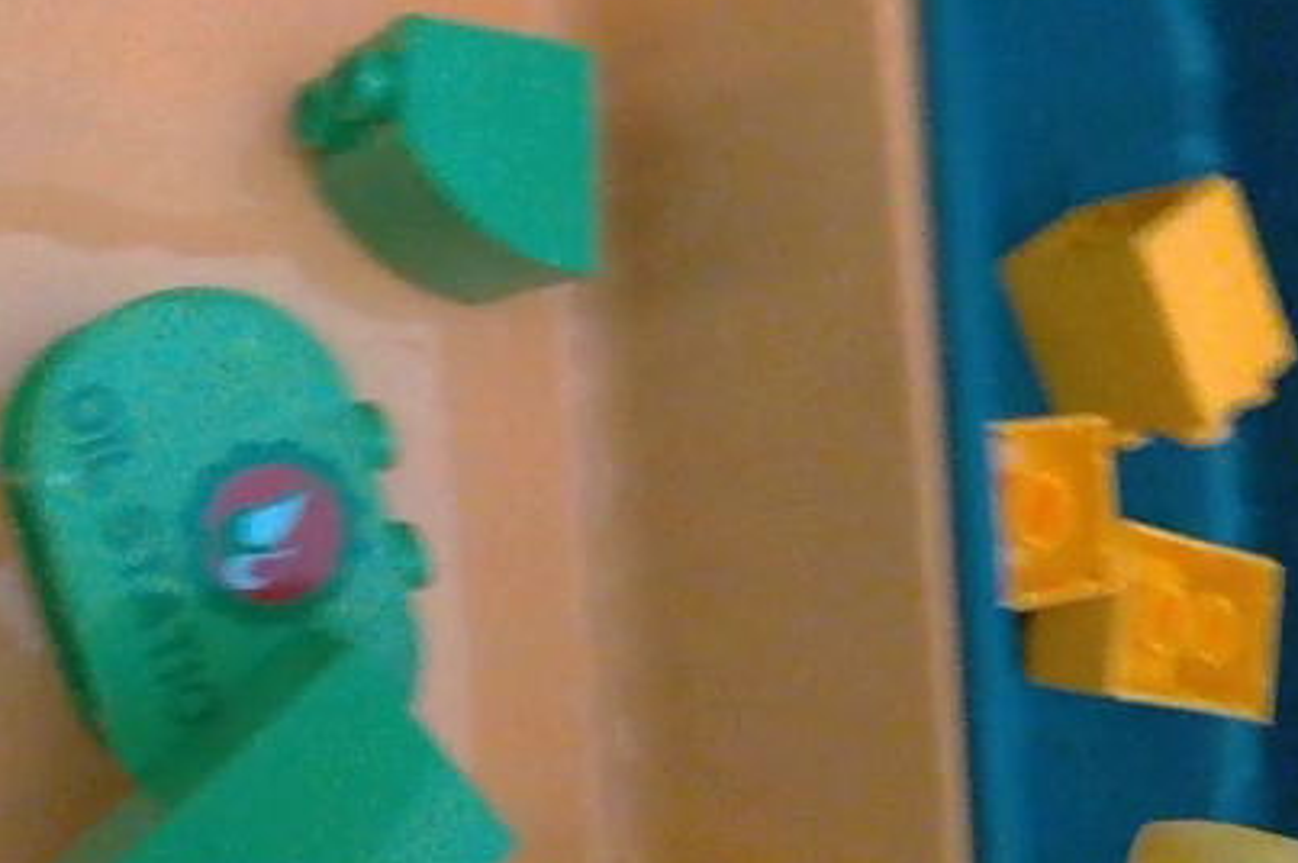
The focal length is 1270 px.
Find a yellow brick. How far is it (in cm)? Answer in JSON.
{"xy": [1058, 468], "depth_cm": 22.2}
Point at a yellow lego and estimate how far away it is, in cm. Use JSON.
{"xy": [1145, 297], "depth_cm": 22.7}
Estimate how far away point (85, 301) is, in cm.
16.8
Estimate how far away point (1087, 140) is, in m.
0.26
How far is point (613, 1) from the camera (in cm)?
19.7
